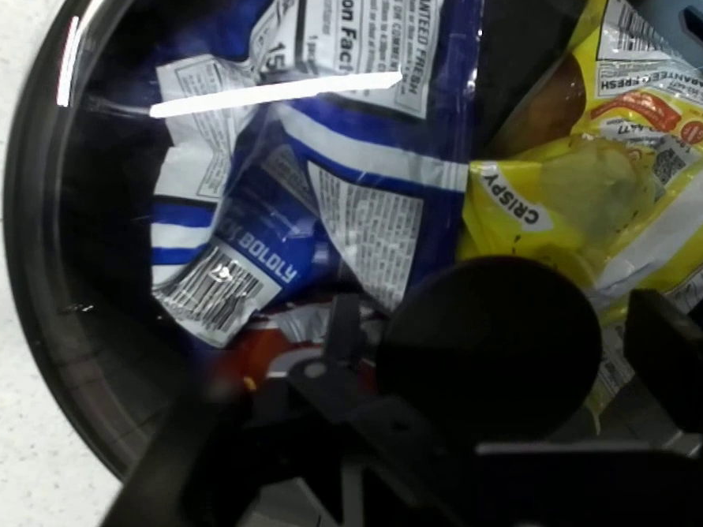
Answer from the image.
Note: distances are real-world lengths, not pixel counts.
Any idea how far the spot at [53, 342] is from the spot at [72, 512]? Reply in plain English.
The segment joining the spot at [53, 342] and the spot at [72, 512] has a length of 0.149 m.
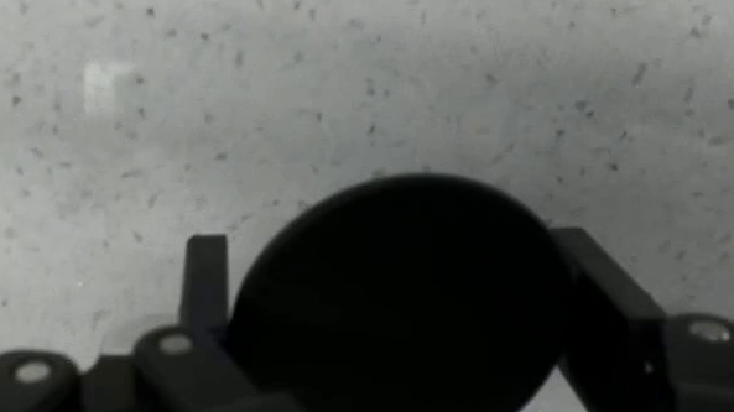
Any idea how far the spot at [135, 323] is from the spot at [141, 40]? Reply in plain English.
The segment joining the spot at [135, 323] and the spot at [141, 40] has a length of 0.074 m.
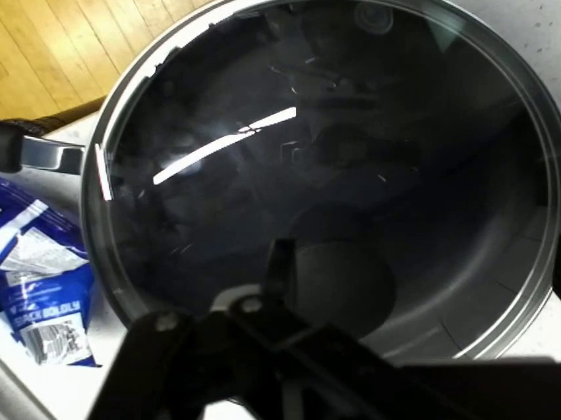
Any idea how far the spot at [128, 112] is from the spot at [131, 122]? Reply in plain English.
The segment joining the spot at [128, 112] and the spot at [131, 122] has a length of 0.007 m.
